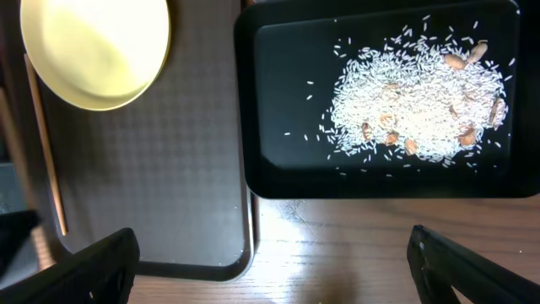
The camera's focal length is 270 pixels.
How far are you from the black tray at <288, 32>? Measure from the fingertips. Close to 246mm.
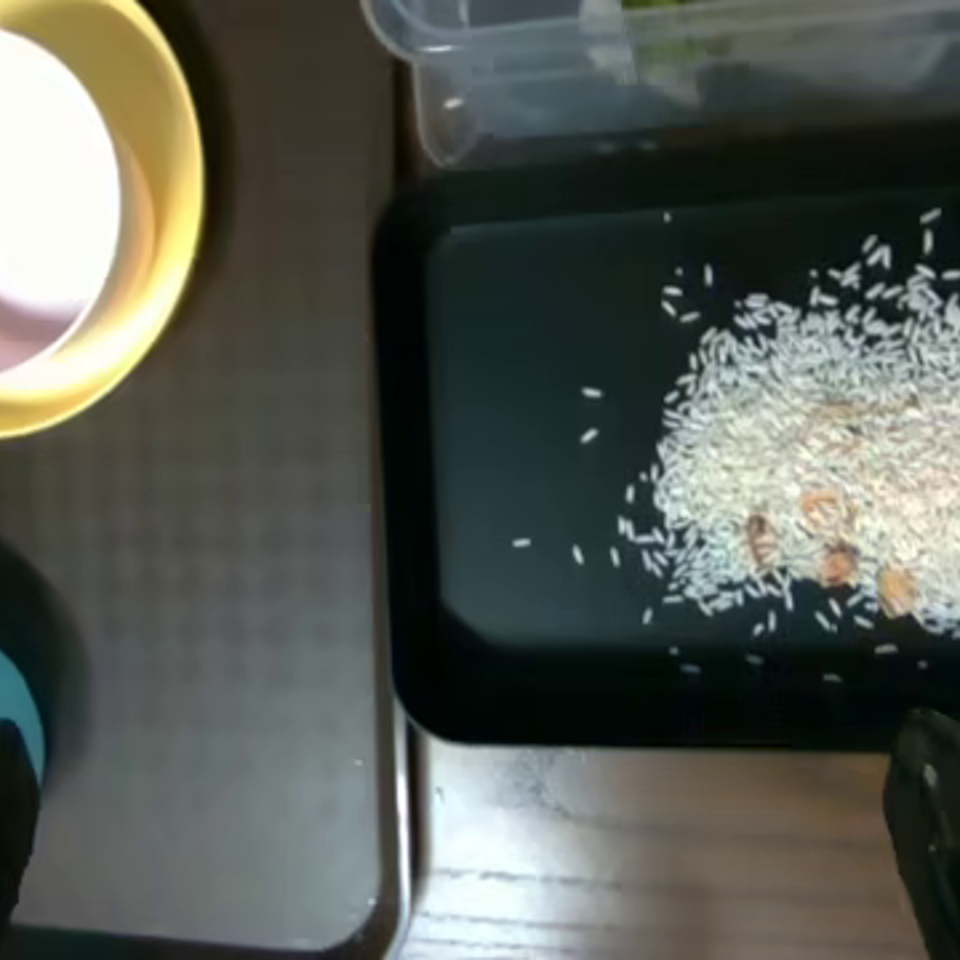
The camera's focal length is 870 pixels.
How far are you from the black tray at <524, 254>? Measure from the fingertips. Close to 243mm.
